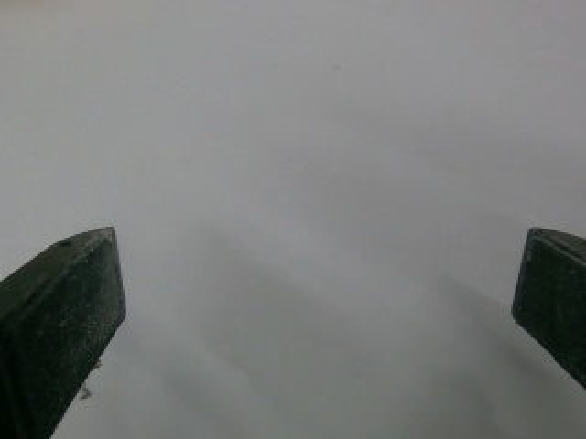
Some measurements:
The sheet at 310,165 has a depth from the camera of 0.13 meters.
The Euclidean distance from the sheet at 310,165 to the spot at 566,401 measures 0.09 meters.
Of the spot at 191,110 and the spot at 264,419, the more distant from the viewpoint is the spot at 191,110.
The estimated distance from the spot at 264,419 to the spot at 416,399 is 0.04 meters.
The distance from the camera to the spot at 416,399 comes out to 0.10 meters.
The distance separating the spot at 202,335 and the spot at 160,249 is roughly 0.03 meters.
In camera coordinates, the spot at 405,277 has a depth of 0.11 meters.
